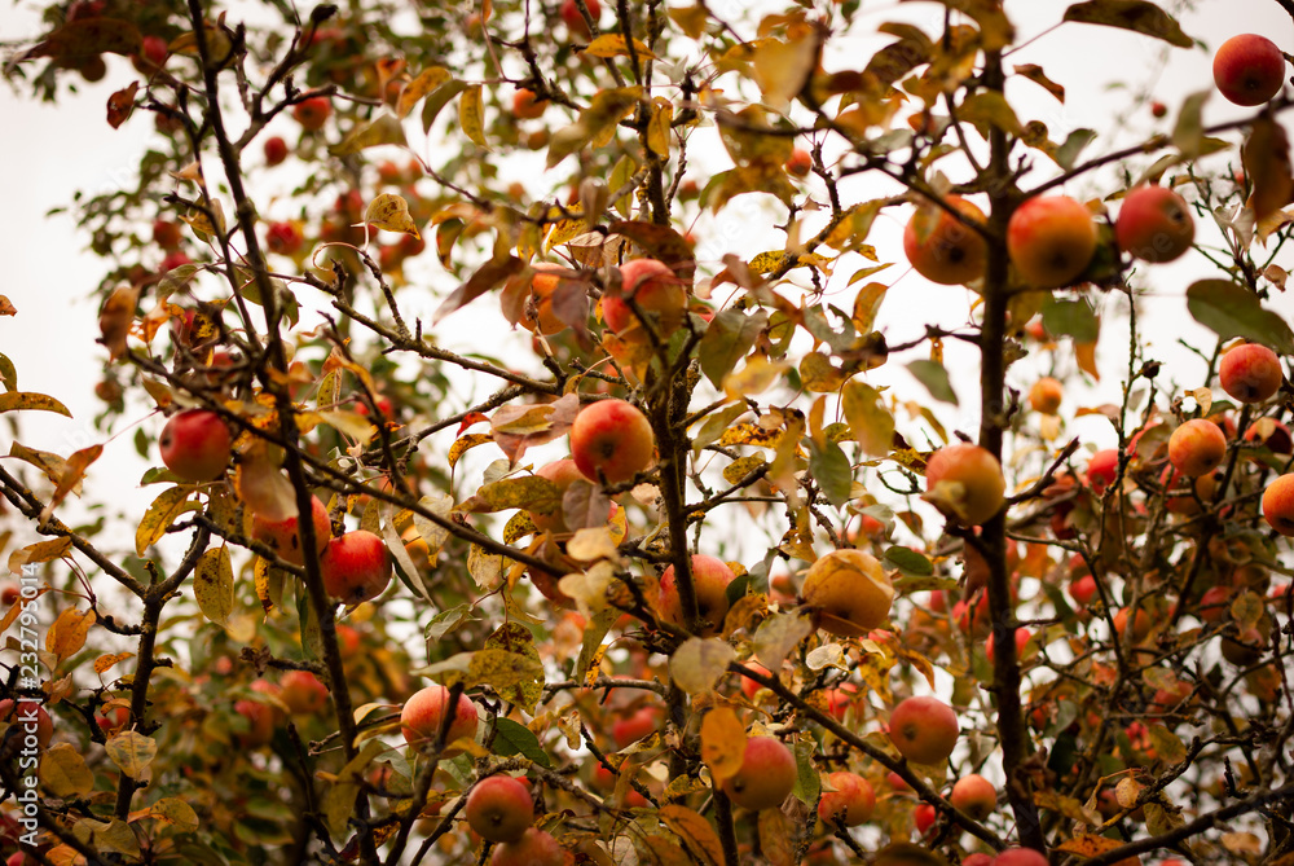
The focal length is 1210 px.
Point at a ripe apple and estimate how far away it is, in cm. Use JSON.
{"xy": [1051, 241], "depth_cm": 77.7}
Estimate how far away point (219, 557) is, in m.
1.029
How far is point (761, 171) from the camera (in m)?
0.849
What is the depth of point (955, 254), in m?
0.884
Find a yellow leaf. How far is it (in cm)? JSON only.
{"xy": [215, 585], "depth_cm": 102.6}
